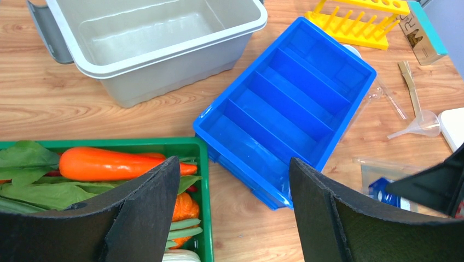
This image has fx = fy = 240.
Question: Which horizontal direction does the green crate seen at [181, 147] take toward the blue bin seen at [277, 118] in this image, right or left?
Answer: right

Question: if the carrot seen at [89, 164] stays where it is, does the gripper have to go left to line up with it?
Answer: yes

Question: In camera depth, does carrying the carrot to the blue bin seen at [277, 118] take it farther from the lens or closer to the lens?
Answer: farther

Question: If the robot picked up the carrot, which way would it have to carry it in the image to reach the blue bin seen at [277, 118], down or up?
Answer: up

